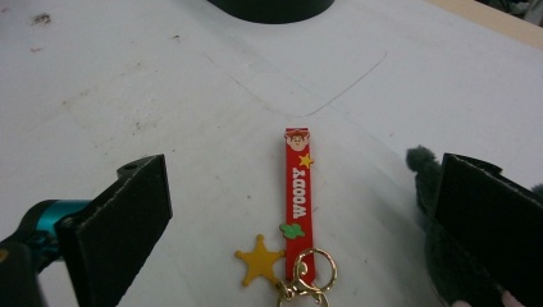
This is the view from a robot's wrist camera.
The surface at 71,122 or the yellow star at 260,262: which one is farther away from the camera?
=> surface at 71,122
In terms of distance from the camera, does the surface at 144,202 exceed the surface at 91,19? Yes or no?
=> no
Camera distance of the surface at 430,82? I need it in centimetres. Round it. Just the number.
=> 24
Please give distance of the yellow star at 260,262 from the surface at 329,94. I need it in centimetres. Round it. Just the number.
=> 15
Could you tell me how far apart the surface at 91,19 and the surface at 71,122 really are? I need it in centimetres. Round it. Just the number.
=> 15
